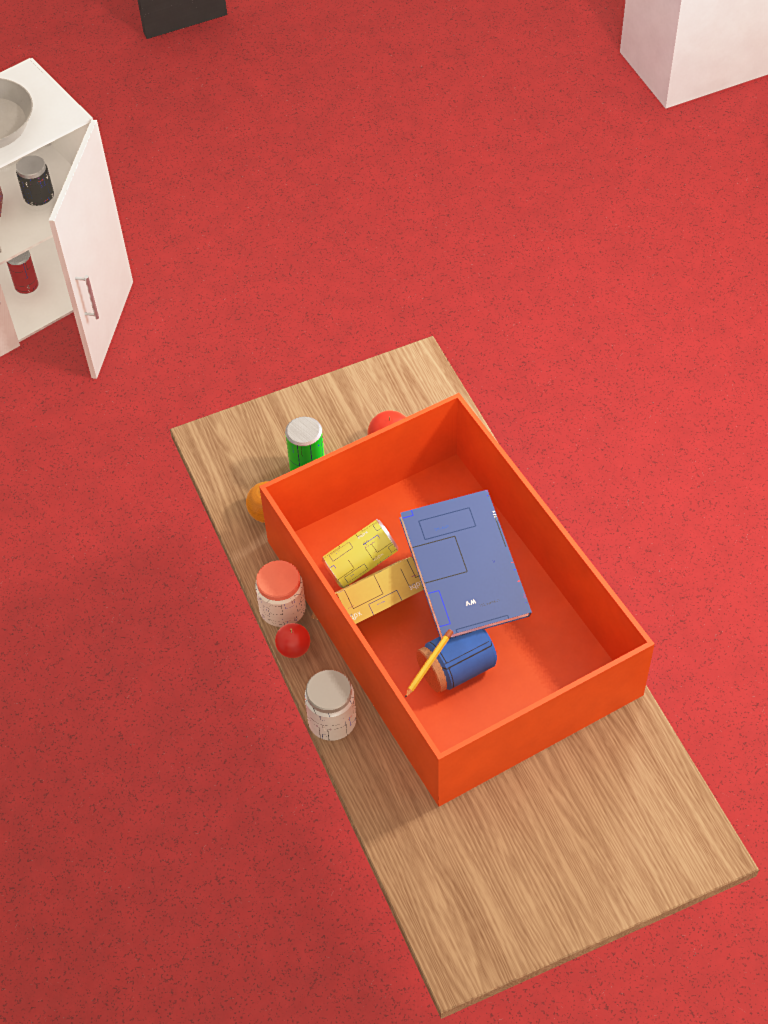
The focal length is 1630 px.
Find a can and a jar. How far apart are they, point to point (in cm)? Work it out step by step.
Can: at (360, 553), depth: about 278.9 cm
Jar: at (280, 593), depth: about 275.0 cm
Offset in the image plane: about 15.0 cm
Depth offset = 278.9 - 275.0 = 3.9 cm
Straight-line distance = sqrt(offset in the image plane^2 + depth offset^2) = sqrt(15.0^2 + 3.9^2) = 15.5 cm
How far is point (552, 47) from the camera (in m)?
4.982
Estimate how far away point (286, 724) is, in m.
3.679
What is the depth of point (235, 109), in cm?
486.2
